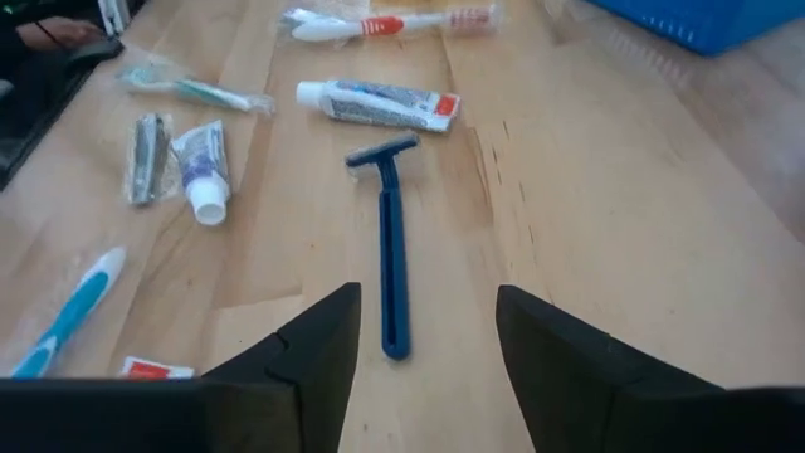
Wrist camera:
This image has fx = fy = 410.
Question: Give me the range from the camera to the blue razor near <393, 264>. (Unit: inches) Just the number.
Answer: 7.1

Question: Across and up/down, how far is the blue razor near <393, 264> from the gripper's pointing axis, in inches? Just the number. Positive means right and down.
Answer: (-0.5, 0.9)

